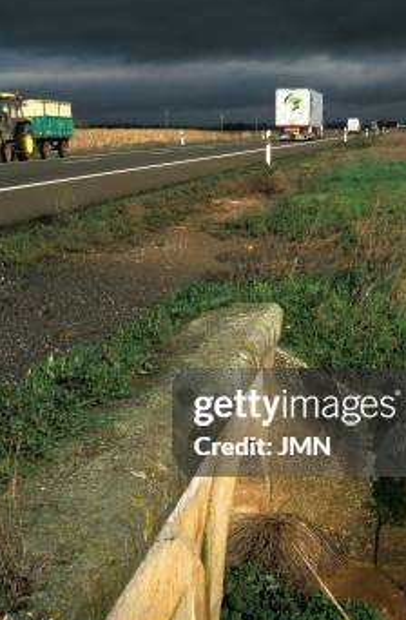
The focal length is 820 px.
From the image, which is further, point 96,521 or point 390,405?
point 390,405

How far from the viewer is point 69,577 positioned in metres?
2.64

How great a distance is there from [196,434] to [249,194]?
15093 mm

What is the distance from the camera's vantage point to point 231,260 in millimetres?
9870

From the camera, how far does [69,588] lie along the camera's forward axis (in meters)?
2.58

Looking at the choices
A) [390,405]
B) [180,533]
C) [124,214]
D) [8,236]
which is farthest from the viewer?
[124,214]

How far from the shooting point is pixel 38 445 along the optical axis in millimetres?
3773

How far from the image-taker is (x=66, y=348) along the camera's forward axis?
18.5ft

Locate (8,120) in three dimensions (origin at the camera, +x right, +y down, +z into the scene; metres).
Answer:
(-7.06, -6.89, 29.84)

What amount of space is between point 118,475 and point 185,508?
0.40 metres

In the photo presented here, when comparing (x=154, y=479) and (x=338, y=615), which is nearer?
(x=154, y=479)

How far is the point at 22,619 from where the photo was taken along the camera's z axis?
2.38 metres

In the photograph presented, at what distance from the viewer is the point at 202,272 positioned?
8992 mm

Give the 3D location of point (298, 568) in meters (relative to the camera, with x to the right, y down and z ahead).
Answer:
(0.62, 1.67, 5.47)

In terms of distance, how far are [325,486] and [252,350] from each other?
127 cm

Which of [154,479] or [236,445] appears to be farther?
[236,445]

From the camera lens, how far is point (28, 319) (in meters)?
6.43

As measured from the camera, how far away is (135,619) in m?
2.94

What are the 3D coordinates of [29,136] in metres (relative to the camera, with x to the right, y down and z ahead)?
(-6.60, -6.62, 31.38)

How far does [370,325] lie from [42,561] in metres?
4.29

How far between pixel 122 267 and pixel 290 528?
14.3 ft

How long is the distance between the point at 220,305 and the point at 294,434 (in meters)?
1.28

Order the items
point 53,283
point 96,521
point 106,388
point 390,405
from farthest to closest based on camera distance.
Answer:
1. point 53,283
2. point 390,405
3. point 106,388
4. point 96,521
